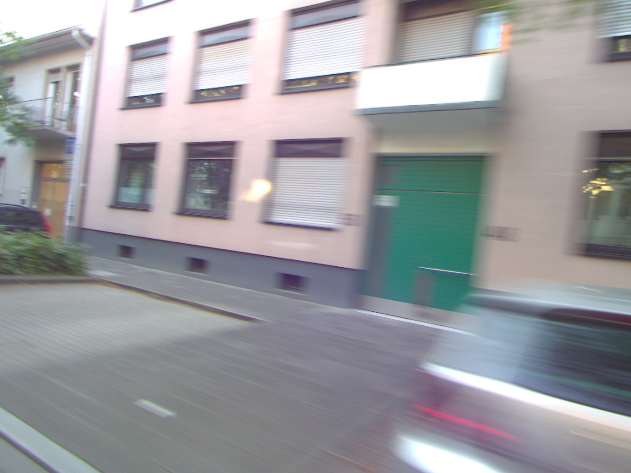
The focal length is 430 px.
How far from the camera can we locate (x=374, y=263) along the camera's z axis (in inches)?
385

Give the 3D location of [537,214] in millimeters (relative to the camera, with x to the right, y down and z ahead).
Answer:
(3754, -356, 7219)

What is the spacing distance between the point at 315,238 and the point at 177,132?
223 inches

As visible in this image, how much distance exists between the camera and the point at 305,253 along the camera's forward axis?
32.1ft

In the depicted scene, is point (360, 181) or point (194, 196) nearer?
point (360, 181)

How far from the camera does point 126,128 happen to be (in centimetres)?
1390

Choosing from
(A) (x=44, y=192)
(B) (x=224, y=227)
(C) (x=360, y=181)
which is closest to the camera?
(C) (x=360, y=181)

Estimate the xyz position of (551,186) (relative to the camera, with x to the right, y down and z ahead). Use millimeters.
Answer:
(3942, -809, 7152)

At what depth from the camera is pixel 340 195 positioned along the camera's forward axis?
31.4ft

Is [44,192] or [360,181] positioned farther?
[44,192]

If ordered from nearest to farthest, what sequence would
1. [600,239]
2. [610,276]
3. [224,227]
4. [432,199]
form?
[610,276] < [600,239] < [432,199] < [224,227]

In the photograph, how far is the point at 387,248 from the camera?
9.03 metres

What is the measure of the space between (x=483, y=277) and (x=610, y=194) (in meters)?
2.47

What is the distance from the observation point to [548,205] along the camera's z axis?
23.4ft

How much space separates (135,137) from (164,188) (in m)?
2.17

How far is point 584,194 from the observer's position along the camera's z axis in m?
6.97

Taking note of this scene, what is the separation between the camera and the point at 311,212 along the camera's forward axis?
9978 millimetres

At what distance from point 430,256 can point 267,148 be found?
4724mm

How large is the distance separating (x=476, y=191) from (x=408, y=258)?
1812mm

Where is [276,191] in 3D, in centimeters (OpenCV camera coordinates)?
(-94, -104, 1059)

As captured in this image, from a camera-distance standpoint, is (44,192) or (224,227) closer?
(224,227)

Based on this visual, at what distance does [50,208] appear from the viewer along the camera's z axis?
1681 cm

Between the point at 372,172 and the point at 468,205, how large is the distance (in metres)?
2.12
